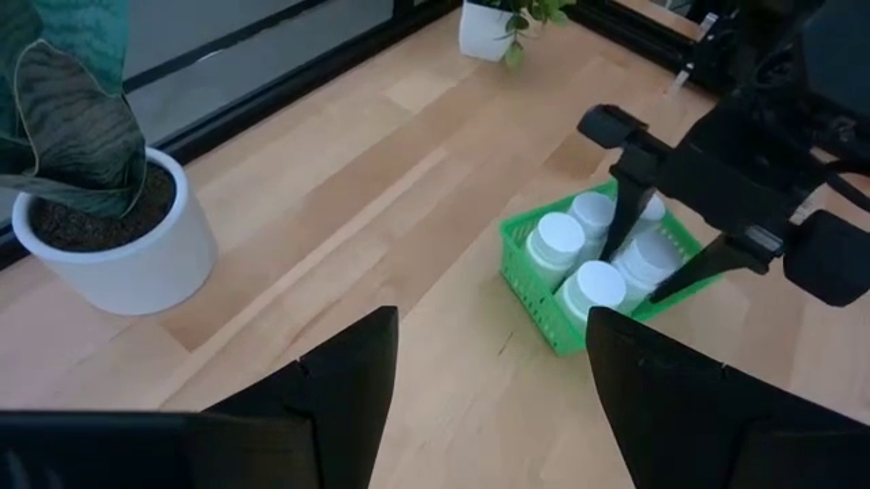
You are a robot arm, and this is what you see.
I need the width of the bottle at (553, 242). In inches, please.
A grasp on the bottle at (553, 242) requires a jaw opening of about 1.5 inches.
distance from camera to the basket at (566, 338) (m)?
The basket at (566, 338) sits 0.323 meters from the camera.
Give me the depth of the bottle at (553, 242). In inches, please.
The z-distance from the camera to the bottle at (553, 242) is 12.4 inches.
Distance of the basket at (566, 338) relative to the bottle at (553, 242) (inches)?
The vector from the bottle at (553, 242) to the basket at (566, 338) has a length of 2.8 inches.
